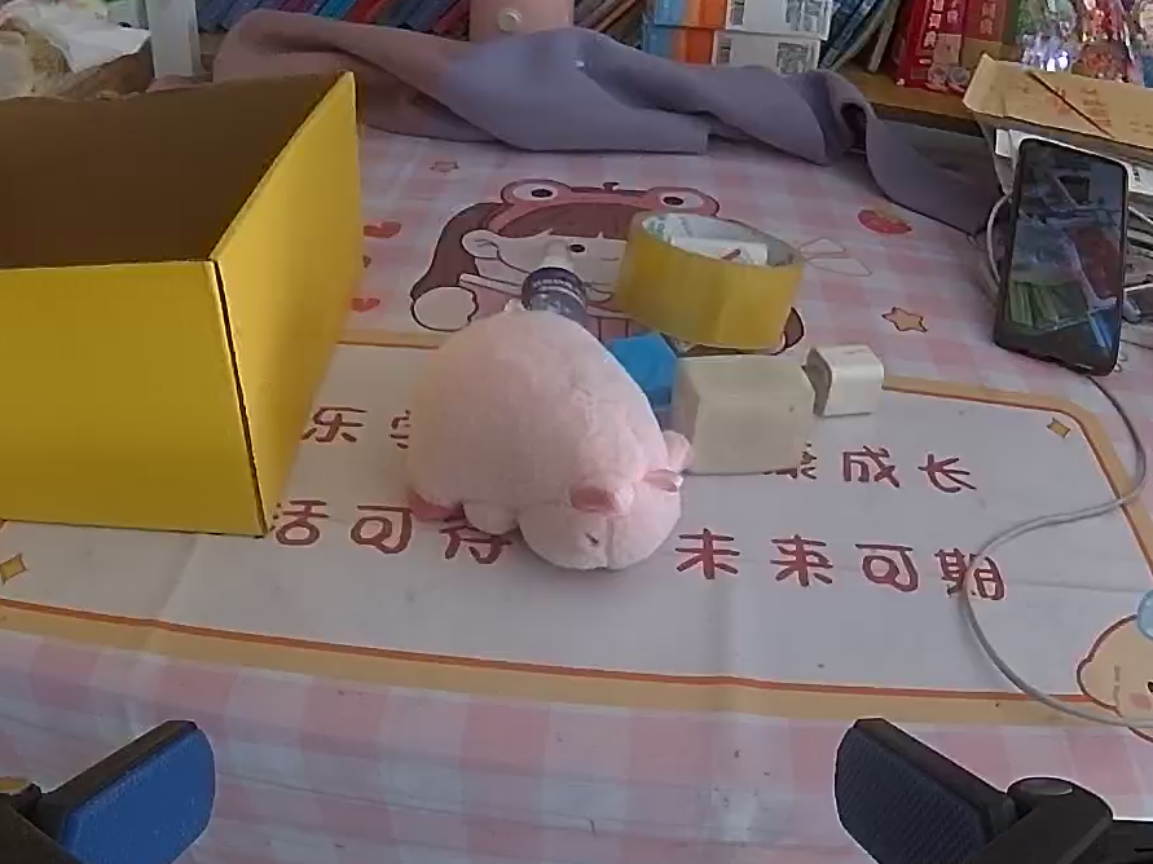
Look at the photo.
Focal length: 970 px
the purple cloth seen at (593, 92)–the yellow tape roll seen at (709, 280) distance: 28.2 centimeters
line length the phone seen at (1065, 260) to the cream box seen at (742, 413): 27.7 centimeters
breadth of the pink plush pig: 10.2 centimeters
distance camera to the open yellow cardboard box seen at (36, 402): 32.0 centimeters
